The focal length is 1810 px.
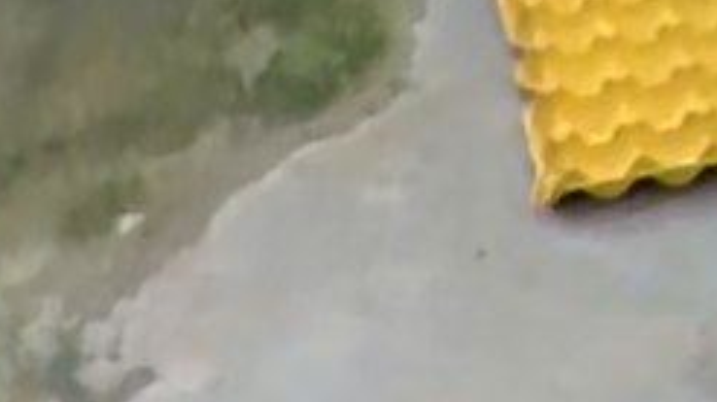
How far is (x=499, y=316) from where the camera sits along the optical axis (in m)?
1.284

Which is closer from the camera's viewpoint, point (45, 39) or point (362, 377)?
point (362, 377)

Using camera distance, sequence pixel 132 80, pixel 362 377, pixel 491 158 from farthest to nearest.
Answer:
1. pixel 132 80
2. pixel 491 158
3. pixel 362 377

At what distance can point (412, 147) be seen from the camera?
4.645 ft

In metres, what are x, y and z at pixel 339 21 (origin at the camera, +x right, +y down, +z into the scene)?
(-0.016, -0.156, 1.597)

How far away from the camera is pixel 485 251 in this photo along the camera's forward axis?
1311 mm

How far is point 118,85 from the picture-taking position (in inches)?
60.83

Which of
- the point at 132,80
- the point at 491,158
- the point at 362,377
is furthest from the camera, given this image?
the point at 132,80

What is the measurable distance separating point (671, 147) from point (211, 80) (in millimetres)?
405

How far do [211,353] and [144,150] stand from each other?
0.261 m

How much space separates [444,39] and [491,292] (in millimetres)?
273

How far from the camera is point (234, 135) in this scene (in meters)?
1.468

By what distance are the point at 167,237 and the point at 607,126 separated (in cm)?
33.8

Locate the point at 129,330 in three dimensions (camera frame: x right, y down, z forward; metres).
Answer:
(-0.162, 0.093, 1.311)

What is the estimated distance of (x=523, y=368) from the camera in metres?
1.238

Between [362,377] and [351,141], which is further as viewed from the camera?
[351,141]

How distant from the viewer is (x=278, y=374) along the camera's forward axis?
1250mm

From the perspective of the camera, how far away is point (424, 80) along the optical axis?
57.15 inches

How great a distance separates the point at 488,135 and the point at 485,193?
69mm

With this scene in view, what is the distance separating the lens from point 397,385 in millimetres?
1232

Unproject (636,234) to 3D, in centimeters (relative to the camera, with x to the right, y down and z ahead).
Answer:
(20.1, 2.4, 129.9)

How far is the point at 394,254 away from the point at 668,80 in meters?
0.252
